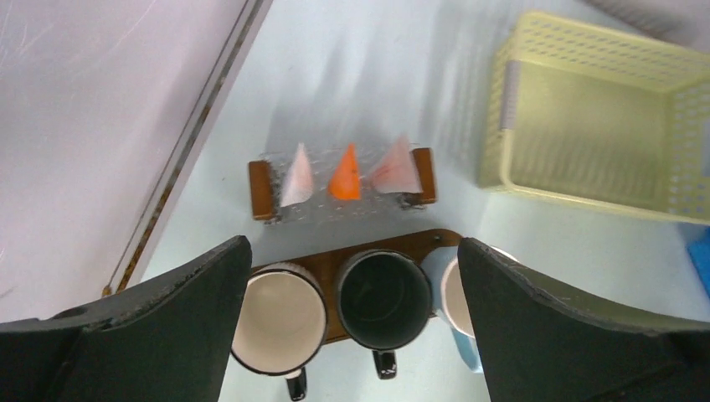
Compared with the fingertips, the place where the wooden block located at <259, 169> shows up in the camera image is higher.
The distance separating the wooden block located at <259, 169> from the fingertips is 9.3 inches.
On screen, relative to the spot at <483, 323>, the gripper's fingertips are higher.
